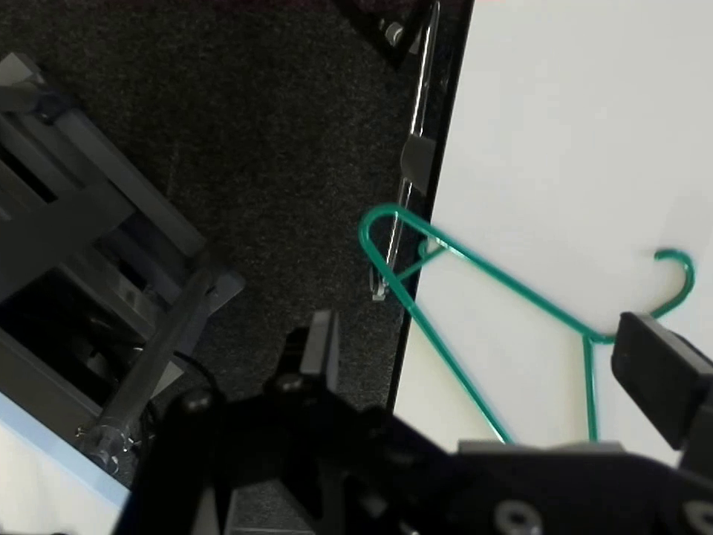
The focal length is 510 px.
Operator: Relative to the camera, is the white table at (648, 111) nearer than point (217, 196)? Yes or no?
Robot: yes
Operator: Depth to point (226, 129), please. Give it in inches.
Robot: 42.7 inches
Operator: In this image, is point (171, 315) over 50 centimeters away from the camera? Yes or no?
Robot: yes
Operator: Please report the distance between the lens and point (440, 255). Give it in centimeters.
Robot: 42.4 centimeters
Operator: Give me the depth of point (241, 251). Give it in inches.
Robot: 46.2 inches
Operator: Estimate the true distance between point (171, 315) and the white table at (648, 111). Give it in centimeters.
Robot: 67.5 centimeters
